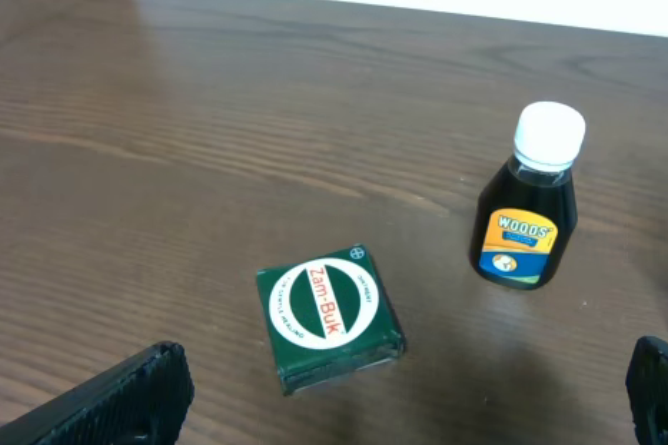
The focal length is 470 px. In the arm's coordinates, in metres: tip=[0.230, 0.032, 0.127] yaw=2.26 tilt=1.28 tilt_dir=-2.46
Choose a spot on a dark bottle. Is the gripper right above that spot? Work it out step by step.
Dark bottle: at (527, 202)
Where the gripper would land: below the image
Offset right in the image ≈ 0.068 m
Offset up in the image ≈ 0.127 m
Image right, in the arm's axes = (cos(yaw), sin(yaw)) = (cos(2.26), sin(2.26)) = (-0.636, 0.772)
Image up, in the arm's axes = (-sin(yaw), cos(yaw)) = (-0.772, -0.636)
Move = offset right × image right + offset up × image up = 0.068 × (-0.636, 0.772) + 0.127 × (-0.772, -0.636) = (-0.141, -0.028) m
Target = tip + move = (0.230, 0.032) + (-0.141, -0.028) = (0.089, 0.004) m
Distance to move = √((-0.141)² + (-0.028)²) = 0.144 m
Lined up (within 0.02 m)? 0.144 ≥ 0.02, so no
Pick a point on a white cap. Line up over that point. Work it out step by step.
White cap: at (552, 123)
Where the gripper would land: below the image
Offset right in the image ≈ 0.073 m
Offset up in the image ≈ 0.136 m
Image right, in the arm's axes = (cos(yaw), sin(yaw)) = (cos(2.26), sin(2.26)) = (-0.636, 0.772)
Image up, in the arm's axes = (-sin(yaw), cos(yaw)) = (-0.772, -0.636)
Move = offset right × image right + offset up × image up = 0.073 × (-0.636, 0.772) + 0.136 × (-0.772, -0.636) = (-0.151, -0.030) m
Target = tip + move = (0.230, 0.032) + (-0.151, -0.030) = (0.079, 0.002) m
Distance to move = √((-0.151)² + (-0.030)²) = 0.154 m
Lined up before the move (within 0.02 m)? 0.154 ≥ 0.02, so no
